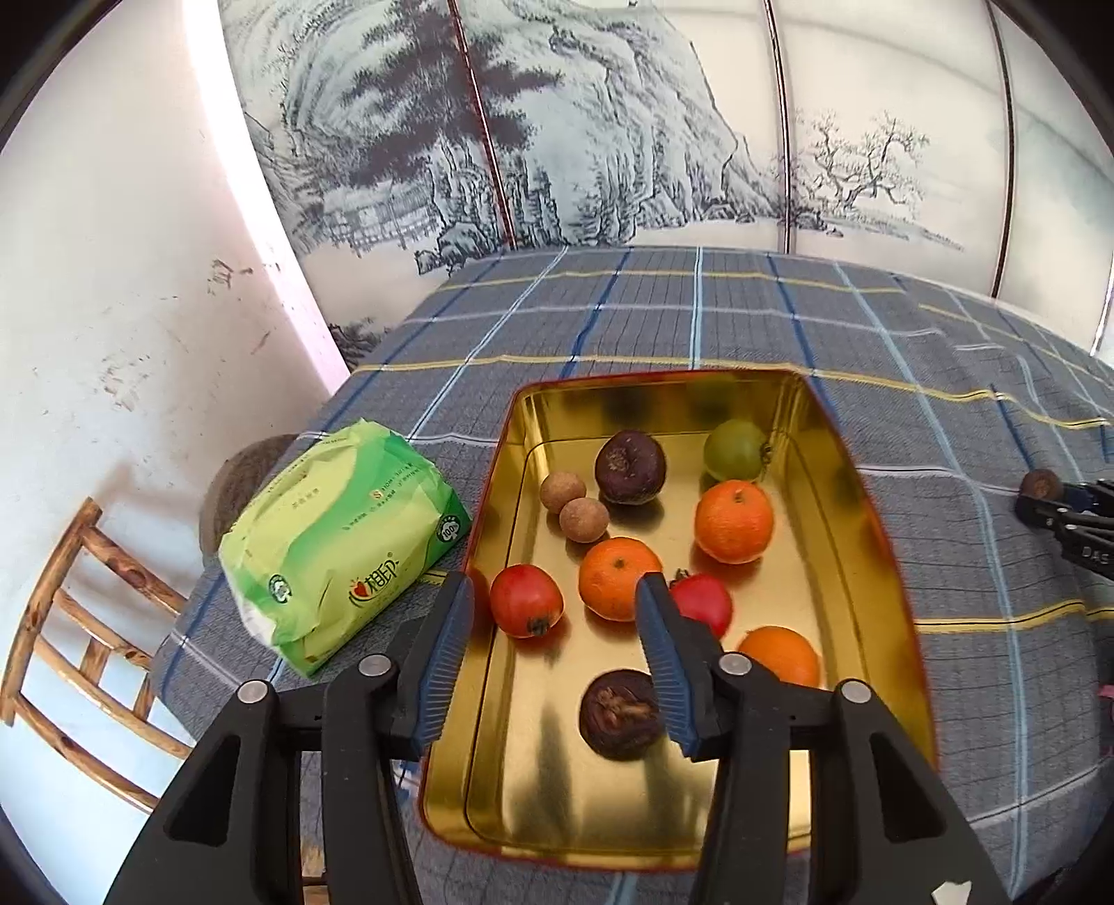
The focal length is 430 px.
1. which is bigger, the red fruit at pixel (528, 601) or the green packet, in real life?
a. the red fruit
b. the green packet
b. the green packet
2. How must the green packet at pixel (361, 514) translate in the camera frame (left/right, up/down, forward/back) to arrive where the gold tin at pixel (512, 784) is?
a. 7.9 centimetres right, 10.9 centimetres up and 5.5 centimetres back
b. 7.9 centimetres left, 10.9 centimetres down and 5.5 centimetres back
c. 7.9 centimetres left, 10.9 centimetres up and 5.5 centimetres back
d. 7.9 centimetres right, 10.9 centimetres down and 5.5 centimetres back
d. 7.9 centimetres right, 10.9 centimetres down and 5.5 centimetres back
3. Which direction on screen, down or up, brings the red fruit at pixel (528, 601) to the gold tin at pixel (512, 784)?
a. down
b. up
a. down
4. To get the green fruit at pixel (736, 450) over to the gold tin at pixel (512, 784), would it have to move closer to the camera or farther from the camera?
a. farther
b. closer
b. closer
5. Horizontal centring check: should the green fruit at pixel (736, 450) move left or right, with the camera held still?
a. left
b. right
a. left
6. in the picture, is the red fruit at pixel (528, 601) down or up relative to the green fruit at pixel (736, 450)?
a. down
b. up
a. down
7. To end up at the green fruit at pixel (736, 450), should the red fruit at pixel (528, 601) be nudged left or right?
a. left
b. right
b. right
